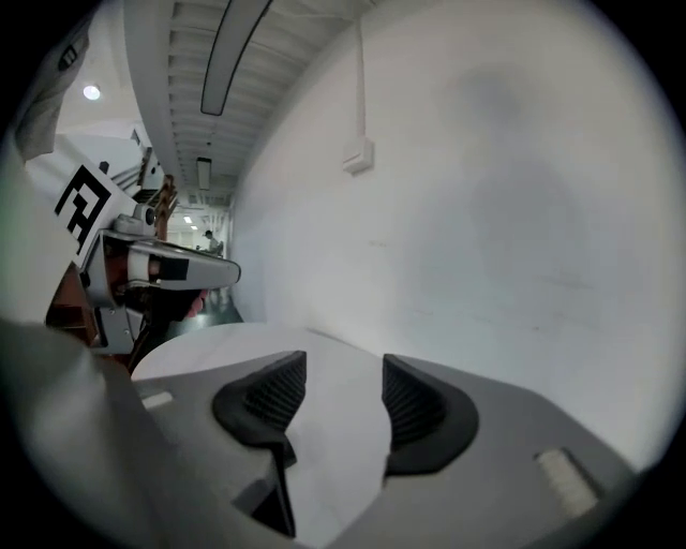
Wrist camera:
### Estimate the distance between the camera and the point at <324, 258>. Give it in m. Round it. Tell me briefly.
0.58m or so.

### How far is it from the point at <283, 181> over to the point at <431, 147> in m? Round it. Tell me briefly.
Best guess: 0.83m.

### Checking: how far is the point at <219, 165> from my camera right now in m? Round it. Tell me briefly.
Somewhere near 2.03m.

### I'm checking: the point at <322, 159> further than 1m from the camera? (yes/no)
no

